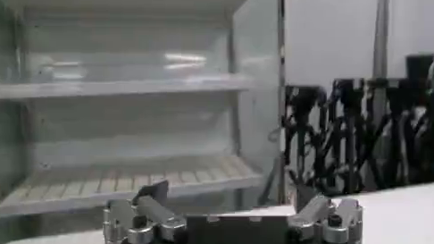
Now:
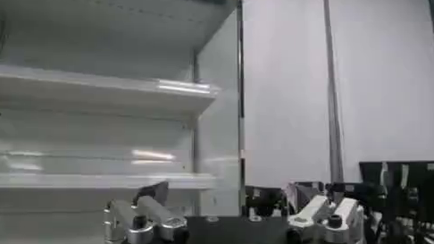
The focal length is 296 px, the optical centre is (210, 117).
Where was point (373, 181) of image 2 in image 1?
[420, 77]
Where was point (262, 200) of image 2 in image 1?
[301, 97]
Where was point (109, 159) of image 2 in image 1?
[146, 64]
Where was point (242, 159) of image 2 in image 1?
[282, 58]
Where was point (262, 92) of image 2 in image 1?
out of view
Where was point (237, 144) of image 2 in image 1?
[277, 42]
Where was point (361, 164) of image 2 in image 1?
[408, 58]
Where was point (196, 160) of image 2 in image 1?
[232, 61]
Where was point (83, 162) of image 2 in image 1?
[122, 68]
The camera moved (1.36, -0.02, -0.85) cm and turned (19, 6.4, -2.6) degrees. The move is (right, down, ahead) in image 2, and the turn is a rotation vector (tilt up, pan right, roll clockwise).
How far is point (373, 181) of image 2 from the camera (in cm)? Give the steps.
In image 1: (420, 77)
Lens distortion: small
Without the rotation = (420, 77) rotated by (-19, -6.4, 2.6) degrees = (376, 184)
Disparity in x = 376 − 373 = 3 px, too small to triangulate
Estimated depth ≈ 197.2 cm
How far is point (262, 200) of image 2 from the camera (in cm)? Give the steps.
In image 1: (301, 97)
Lens distortion: small
Without the rotation = (301, 97) rotated by (-19, -6.4, 2.6) degrees = (267, 200)
Disparity in x = 267 − 262 = 5 px, too small to triangulate
Estimated depth ≈ 124.5 cm
